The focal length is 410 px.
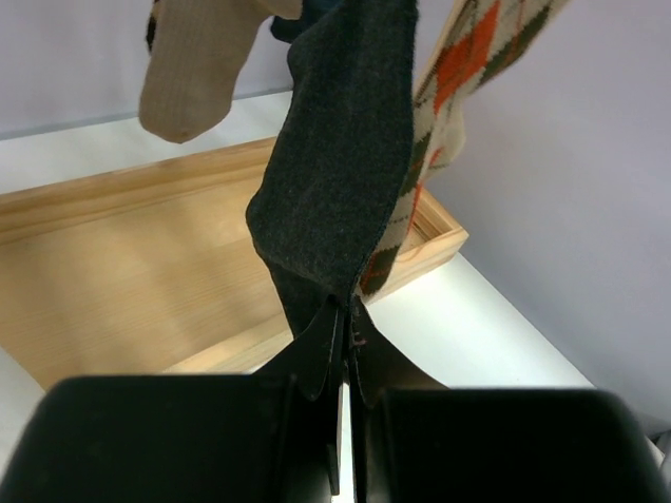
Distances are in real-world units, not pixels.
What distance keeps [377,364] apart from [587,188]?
46.0 centimetres

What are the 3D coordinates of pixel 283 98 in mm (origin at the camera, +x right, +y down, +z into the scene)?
(-86, -251, 676)

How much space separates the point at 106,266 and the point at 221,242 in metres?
0.114

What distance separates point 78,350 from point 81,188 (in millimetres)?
157

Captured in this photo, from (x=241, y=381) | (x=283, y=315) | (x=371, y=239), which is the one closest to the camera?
(x=241, y=381)

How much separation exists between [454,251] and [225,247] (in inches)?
10.99

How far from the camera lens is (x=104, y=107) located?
0.548 meters

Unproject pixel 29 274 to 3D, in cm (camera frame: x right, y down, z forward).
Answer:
(-27.9, 2.1, 37.5)

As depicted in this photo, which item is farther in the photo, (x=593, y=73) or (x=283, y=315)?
(x=593, y=73)

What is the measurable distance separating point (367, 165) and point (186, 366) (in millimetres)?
255

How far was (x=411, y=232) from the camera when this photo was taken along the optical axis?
542 millimetres

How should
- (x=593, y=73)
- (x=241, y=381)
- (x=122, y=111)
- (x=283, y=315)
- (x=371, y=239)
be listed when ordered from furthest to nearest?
(x=122, y=111) → (x=593, y=73) → (x=283, y=315) → (x=371, y=239) → (x=241, y=381)

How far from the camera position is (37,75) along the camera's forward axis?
47.7 centimetres

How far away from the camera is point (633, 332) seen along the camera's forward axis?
46.0 cm

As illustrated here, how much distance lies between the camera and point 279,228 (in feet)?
0.527

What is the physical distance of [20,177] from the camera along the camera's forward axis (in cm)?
44.6

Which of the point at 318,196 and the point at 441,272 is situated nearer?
the point at 318,196

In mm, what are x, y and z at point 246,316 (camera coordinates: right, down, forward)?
(-88, 64, 406)

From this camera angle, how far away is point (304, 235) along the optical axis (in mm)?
146

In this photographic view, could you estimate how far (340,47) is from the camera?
0.124m

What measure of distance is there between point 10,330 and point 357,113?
0.369 metres

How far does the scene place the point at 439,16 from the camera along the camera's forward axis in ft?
1.686

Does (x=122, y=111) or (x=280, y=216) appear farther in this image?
(x=122, y=111)
